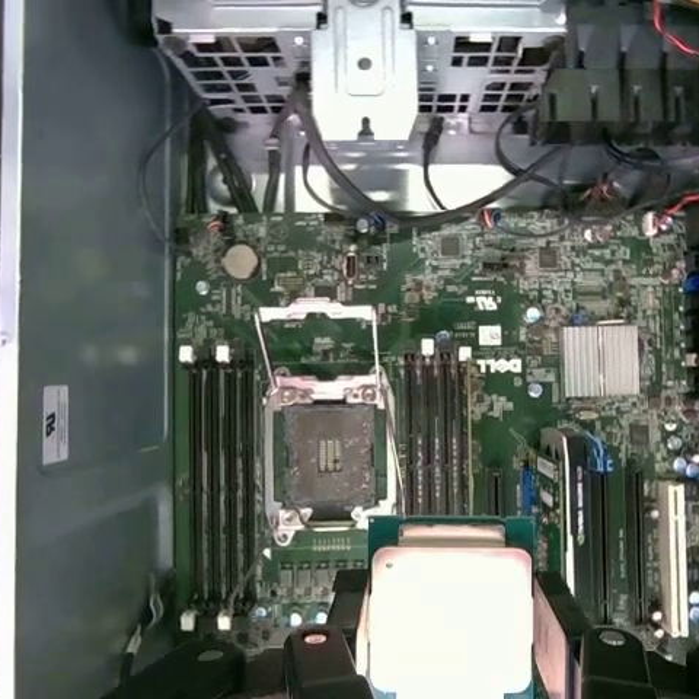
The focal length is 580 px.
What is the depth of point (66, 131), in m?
0.229
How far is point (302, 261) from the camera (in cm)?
34.2
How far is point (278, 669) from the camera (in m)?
0.103
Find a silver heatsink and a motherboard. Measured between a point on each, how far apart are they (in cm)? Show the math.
Silver heatsink: pixel (600, 356), depth ≈ 33.4 cm
Motherboard: pixel (370, 367), depth ≈ 34.0 cm
Gap in the image plane ≈ 13.3 cm
Depth gap = 34.0 - 33.4 = 0.6 cm
Straight-line distance = sqrt(gap in the image plane^2 + depth gap^2) = sqrt(13.3^2 + 0.6^2) = 13.3 cm
